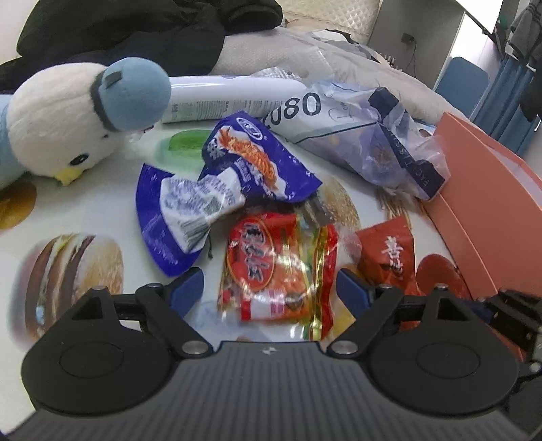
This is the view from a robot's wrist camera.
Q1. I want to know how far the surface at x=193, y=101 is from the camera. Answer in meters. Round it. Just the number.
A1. 0.26

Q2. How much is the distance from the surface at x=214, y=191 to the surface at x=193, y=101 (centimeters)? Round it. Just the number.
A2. 16

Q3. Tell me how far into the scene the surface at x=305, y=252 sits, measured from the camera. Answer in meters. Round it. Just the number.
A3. 0.17

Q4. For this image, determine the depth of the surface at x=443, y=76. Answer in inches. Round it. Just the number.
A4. 50

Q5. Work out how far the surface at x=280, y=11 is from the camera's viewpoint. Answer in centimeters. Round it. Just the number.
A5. 43

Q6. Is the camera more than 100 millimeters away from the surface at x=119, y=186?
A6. Yes

